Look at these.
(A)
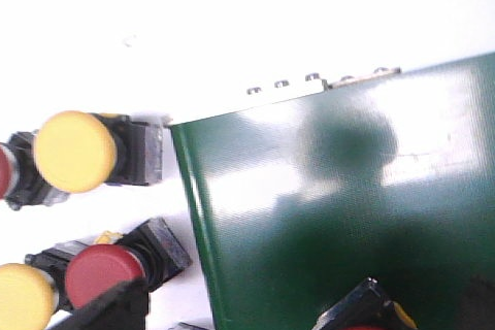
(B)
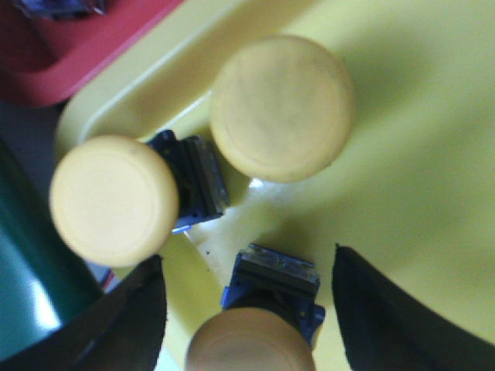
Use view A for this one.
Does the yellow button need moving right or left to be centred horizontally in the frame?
Right
